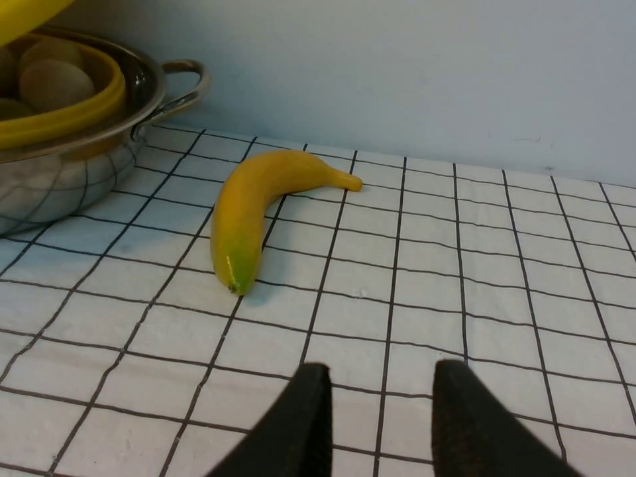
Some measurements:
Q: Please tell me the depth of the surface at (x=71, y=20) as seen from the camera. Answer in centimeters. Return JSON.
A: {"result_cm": 55.8}
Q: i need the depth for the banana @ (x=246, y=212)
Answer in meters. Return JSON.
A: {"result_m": 0.413}
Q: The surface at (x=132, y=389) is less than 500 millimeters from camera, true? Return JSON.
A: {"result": true}
